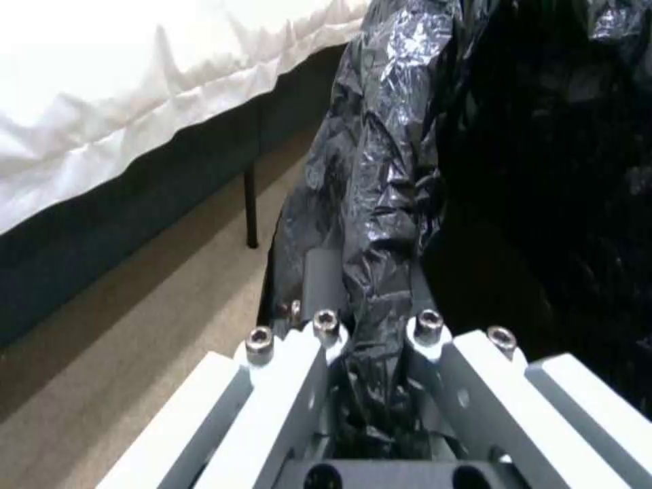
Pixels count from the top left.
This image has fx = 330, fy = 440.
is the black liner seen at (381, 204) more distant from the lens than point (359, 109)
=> no
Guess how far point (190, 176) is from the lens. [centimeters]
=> 53.4 centimetres
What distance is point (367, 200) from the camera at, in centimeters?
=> 10.9 centimetres
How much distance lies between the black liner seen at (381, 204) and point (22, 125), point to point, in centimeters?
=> 35.1 centimetres
